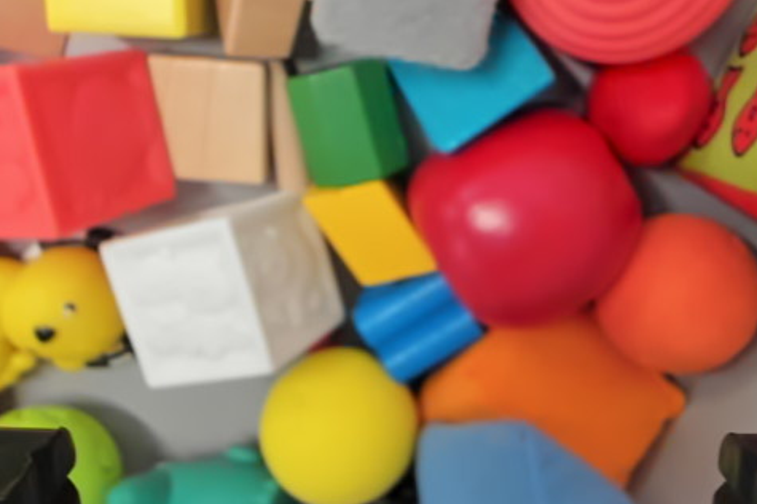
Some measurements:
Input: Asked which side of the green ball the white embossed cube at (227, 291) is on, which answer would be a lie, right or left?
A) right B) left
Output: B)
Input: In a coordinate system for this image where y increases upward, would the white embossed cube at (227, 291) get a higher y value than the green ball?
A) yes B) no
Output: A)
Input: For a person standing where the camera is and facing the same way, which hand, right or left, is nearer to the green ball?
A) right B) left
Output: B)
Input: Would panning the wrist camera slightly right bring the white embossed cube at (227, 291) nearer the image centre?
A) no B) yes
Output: A)
